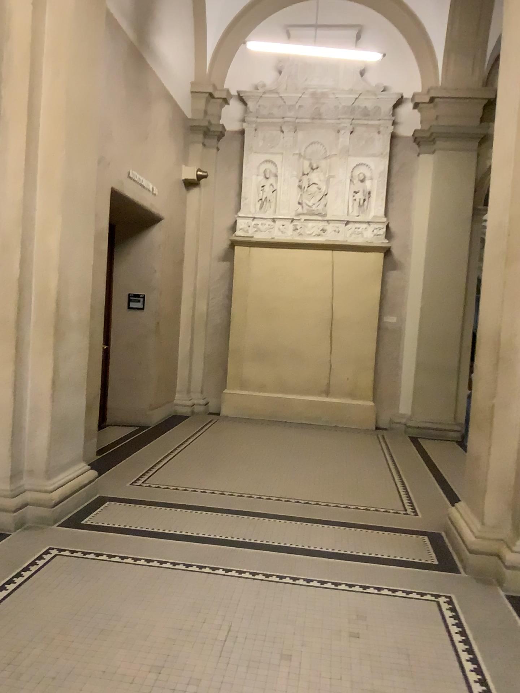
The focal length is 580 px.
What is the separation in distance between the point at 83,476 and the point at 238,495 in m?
1.23

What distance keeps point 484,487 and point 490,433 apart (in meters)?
0.34

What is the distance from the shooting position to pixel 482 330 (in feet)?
12.9

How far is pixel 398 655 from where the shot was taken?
263 cm

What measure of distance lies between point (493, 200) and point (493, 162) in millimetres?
278

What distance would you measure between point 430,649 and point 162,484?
2681 mm

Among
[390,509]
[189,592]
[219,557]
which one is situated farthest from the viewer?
[390,509]

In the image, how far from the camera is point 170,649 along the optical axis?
256 cm

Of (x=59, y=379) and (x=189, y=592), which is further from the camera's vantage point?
(x=59, y=379)

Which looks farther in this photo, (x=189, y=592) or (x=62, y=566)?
(x=62, y=566)

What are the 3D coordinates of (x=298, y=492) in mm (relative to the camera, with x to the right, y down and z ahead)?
(305, 1230, 4797)

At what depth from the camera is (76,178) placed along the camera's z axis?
4.07 meters

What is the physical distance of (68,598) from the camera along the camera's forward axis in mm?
2932

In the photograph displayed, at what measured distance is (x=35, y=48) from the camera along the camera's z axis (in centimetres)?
381

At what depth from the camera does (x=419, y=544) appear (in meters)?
3.96

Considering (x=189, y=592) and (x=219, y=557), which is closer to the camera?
(x=189, y=592)

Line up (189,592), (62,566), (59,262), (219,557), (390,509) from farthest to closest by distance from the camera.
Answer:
(390,509), (59,262), (219,557), (62,566), (189,592)

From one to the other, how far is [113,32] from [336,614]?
14.9 feet

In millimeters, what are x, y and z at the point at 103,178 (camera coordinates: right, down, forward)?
(-1232, -1292, 4504)

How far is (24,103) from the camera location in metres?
3.78

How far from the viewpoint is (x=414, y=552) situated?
381 centimetres

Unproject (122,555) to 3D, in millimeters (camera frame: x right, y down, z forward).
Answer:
(-839, 1269, 3486)

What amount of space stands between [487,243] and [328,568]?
2382 mm
